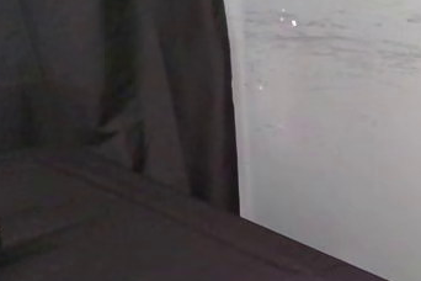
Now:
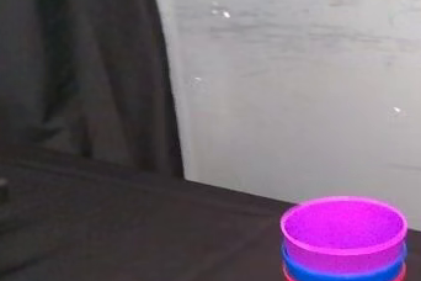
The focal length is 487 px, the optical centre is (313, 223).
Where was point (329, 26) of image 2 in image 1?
[403, 44]
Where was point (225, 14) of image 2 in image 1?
[293, 22]
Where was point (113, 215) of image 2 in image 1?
[136, 249]
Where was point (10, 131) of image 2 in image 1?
[67, 132]
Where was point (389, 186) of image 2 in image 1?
out of view
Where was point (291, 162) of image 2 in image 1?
[349, 187]
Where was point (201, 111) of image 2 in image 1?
[260, 122]
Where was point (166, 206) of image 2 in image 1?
[193, 244]
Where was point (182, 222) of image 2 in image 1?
[205, 269]
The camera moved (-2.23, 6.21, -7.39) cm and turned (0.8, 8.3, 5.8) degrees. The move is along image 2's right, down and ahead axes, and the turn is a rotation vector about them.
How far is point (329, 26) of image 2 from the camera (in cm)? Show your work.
Same point in image 1: (403, 44)
Lens distortion: small
With the camera's turn undone = (403, 44) rotated by (-0.8, -8.3, -5.8) degrees = (314, 50)
Parallax in y = 50 - 26 = 24 px
Pixels from centre = 50 - 223 = -173 px
Depth = (focal length * move down - pixels from centre * move ahead) / parallax = (487 * 6.21 - (-173) * (-7.39)) / 24 = (3024.27 - 1278.47) / 24 = 1745.8 / 24 = 72.7 cm
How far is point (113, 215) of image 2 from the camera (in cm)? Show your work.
Same point in image 1: (136, 249)
Lens distortion: small
With the camera's turn undone = (136, 249) rotated by (-0.8, -8.3, -5.8) degrees = (55, 280)
Parallax in y = 280 - 215 = 65 px
Pixels from centre = 280 - 223 = 57 px
Depth = (focal length * move down - pixels from centre * move ahead) / parallax = (487 * 6.21 - 57 * (-7.39)) / 65 = (3024.27 - (-421.23)) / 65 = 3445.5 / 65 = 53.0 cm
